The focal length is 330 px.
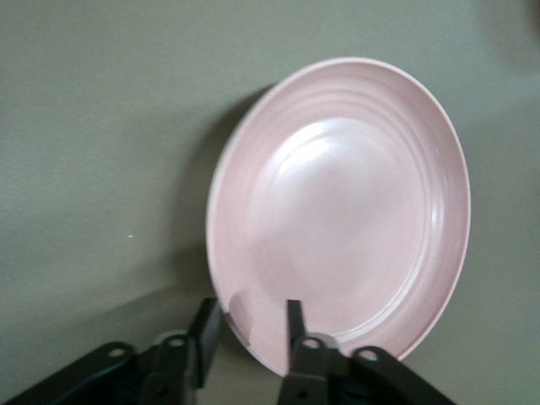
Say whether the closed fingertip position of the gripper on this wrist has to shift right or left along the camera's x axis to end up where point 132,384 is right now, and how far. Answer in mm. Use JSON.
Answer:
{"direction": "left", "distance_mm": 36}

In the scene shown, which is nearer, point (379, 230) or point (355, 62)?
point (355, 62)

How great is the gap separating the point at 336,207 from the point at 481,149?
0.511 ft

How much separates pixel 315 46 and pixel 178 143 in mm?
107

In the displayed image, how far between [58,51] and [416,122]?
215mm

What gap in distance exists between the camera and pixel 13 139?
15.4 centimetres

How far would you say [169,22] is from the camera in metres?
0.173

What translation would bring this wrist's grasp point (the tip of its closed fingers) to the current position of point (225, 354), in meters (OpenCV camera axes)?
(-0.020, 0.033, 0.044)

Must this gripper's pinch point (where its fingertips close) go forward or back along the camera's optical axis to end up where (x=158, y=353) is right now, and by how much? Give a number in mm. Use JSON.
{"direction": "back", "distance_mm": 49}

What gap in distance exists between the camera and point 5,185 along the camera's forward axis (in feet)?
0.507

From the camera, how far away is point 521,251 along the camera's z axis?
315mm

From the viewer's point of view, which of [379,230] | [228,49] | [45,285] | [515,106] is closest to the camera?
[45,285]

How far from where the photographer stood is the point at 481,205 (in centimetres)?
28.5

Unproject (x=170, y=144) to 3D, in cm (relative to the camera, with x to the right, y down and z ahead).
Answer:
(-5.6, -3.4, 18.1)

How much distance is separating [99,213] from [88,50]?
82mm

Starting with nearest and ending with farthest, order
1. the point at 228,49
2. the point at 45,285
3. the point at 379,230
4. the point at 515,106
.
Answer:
1. the point at 45,285
2. the point at 228,49
3. the point at 379,230
4. the point at 515,106

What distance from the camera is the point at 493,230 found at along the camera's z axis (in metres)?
0.294

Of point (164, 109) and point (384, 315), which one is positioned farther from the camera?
point (384, 315)

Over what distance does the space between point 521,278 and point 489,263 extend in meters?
0.055

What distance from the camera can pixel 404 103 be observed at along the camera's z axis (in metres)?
0.217

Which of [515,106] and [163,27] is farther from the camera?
[515,106]

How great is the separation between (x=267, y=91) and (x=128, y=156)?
0.290 ft

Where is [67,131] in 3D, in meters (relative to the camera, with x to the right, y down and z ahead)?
(-0.102, -0.037, 0.161)

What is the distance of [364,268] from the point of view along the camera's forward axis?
231mm

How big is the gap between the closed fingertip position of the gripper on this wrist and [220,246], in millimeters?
46

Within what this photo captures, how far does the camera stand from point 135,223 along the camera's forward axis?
179 millimetres

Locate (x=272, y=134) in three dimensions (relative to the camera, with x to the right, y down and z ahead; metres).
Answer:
(0.000, -0.041, 0.187)
